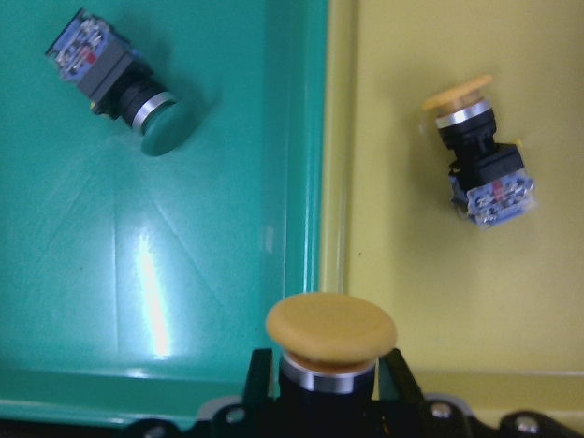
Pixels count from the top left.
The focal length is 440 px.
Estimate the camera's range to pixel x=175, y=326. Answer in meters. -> 0.275m
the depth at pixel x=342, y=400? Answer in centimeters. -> 12.3cm
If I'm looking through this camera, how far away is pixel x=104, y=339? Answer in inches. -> 11.0in
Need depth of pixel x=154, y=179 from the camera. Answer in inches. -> 10.5in
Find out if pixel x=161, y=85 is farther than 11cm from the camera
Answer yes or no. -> Yes
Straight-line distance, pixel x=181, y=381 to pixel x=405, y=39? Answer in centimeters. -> 25.0cm
